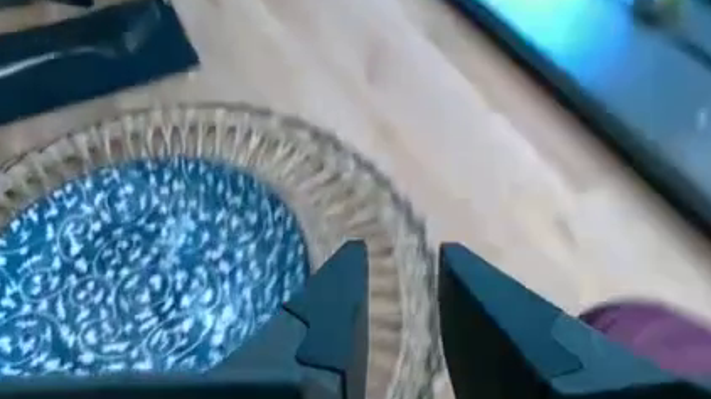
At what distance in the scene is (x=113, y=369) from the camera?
0.319 meters

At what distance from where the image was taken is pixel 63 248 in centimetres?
37.2

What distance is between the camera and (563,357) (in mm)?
62

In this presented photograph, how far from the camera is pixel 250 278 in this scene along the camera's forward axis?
355 mm

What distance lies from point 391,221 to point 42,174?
0.895 feet

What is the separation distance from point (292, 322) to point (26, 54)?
581mm

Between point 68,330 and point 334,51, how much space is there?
0.337 m

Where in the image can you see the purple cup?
(662,337)

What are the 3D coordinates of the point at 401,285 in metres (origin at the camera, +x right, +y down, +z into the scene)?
(0.030, 0.056, 0.358)

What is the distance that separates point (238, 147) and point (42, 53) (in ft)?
0.832

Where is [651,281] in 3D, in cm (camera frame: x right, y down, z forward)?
(20.4, 5.7, 37.2)

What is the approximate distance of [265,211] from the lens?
1.254 feet

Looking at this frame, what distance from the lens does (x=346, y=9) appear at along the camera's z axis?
1.904 ft

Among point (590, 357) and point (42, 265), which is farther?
point (42, 265)

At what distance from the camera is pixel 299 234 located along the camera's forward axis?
365 mm

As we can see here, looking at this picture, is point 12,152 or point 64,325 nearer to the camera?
point 64,325

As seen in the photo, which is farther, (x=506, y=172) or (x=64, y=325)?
(x=506, y=172)

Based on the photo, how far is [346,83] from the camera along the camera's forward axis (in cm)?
50.0
